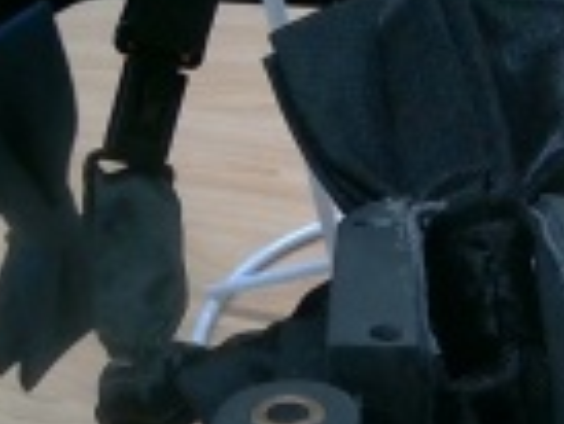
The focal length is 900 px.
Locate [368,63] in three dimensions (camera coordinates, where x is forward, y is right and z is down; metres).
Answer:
(0.111, 0.011, -0.018)

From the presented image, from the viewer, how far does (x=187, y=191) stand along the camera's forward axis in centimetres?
43.3

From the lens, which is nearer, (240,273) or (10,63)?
(10,63)

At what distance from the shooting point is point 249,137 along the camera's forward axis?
0.466 metres

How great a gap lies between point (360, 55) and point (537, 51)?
0.072 ft

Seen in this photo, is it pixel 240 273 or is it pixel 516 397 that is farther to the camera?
pixel 240 273

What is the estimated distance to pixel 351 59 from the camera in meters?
0.112

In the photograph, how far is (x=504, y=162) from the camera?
0.324 feet

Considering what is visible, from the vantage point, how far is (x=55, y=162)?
0.228 meters

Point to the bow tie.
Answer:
(442, 96)

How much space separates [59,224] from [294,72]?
14.0 cm

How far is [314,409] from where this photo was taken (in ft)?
0.232

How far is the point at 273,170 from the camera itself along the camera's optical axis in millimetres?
430

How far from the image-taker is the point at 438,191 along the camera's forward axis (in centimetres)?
10.3

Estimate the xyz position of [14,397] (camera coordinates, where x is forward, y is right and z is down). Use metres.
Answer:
(0.334, -0.094, 0.067)

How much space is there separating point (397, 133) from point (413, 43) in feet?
0.036
